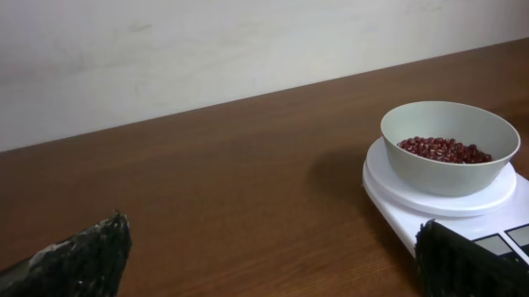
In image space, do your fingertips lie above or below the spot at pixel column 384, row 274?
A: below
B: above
B
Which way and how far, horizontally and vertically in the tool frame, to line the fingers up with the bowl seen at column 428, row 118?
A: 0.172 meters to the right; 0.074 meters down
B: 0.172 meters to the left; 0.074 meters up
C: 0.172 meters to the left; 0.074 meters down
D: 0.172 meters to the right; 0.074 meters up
A
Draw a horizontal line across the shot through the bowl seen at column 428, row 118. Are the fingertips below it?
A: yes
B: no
A
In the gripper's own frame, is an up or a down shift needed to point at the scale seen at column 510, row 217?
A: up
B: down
B
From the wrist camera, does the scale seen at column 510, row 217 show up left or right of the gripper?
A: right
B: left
A
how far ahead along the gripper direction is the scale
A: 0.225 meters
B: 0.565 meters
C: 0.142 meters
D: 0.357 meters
C
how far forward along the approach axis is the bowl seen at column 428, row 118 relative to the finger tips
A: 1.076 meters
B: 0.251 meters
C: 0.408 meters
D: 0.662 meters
B
